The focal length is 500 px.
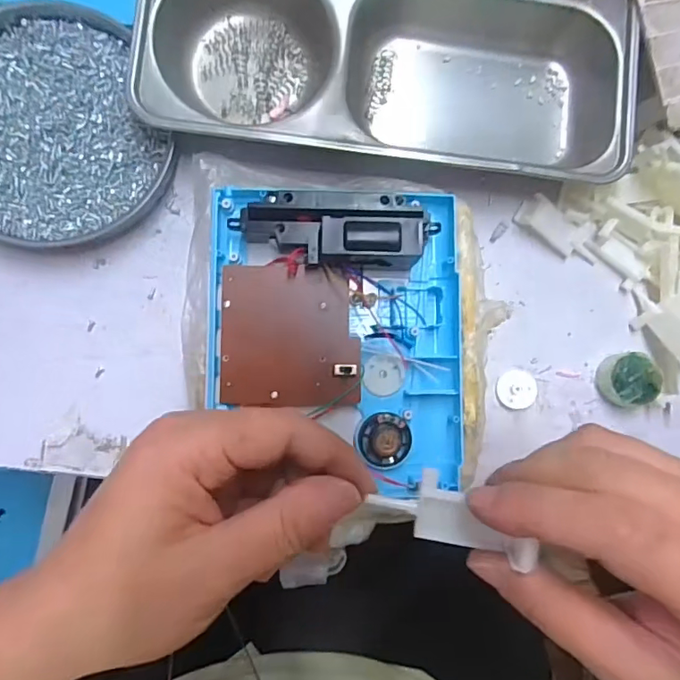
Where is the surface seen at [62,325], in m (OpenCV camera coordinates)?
(-0.164, -0.009, 0.298)

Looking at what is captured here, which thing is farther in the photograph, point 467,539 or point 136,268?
point 136,268

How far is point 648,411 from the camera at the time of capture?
1.040 ft

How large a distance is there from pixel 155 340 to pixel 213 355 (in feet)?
0.203

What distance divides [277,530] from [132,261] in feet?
0.658

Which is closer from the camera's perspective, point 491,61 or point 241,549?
point 241,549

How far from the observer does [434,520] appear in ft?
0.595

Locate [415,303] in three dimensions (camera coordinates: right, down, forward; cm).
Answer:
(4.3, -2.1, 27.9)

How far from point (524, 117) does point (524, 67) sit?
3.3cm

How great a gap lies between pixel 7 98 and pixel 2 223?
0.243ft

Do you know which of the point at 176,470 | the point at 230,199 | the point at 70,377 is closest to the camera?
the point at 176,470

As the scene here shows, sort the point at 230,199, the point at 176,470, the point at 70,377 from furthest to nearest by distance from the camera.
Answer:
1. the point at 70,377
2. the point at 230,199
3. the point at 176,470

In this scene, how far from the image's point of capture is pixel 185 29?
0.285 metres

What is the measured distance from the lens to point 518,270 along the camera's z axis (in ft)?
1.032

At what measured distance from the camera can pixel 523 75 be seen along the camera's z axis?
0.321m

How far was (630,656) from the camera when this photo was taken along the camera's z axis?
0.159 metres

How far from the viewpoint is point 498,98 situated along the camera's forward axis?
0.322 metres

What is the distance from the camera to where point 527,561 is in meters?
0.166

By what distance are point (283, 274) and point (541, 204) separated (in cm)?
16.5

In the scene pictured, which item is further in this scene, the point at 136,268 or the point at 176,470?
the point at 136,268

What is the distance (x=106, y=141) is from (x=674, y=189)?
1.122 ft

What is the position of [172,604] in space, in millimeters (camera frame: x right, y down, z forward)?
(-54, 85, 164)

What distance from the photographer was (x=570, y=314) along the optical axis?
31.8cm
